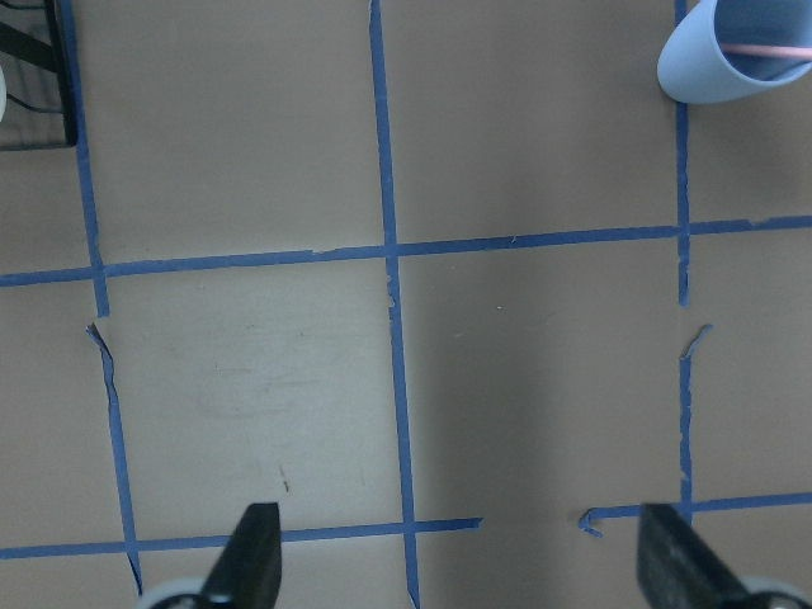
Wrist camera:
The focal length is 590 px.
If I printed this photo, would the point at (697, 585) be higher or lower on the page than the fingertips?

lower

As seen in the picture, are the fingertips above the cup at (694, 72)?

no

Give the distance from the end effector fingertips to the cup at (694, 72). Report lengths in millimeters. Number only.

375

